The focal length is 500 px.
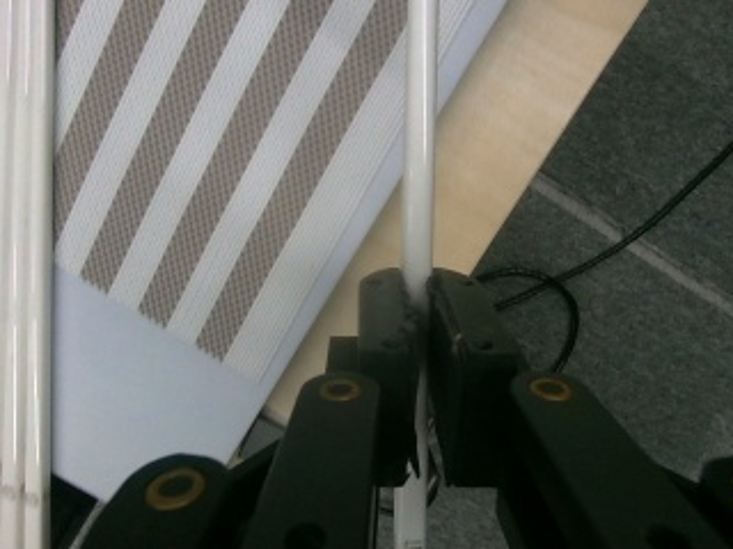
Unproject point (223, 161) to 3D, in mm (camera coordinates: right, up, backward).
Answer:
(-47, 37, -163)

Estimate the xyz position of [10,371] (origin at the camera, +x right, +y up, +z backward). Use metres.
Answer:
(-0.127, -0.035, -0.177)

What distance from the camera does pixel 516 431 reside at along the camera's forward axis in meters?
0.067

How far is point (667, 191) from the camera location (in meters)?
0.796

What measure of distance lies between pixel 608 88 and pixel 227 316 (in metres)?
0.795

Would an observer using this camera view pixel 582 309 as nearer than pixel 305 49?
No

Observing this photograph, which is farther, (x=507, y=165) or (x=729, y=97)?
(x=729, y=97)

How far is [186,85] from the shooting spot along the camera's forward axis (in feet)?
0.522

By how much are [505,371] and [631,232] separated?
33.38 inches

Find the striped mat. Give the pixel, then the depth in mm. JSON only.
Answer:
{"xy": [179, 172], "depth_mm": 164}

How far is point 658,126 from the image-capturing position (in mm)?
779

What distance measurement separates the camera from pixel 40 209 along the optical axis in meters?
0.166

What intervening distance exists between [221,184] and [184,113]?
25 mm

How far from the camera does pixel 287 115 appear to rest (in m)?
0.160

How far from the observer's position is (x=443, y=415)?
0.275ft

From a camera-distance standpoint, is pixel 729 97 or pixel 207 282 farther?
pixel 729 97

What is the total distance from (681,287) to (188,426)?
2.859 ft

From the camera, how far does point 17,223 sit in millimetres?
167

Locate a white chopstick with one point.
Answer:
(418, 147)
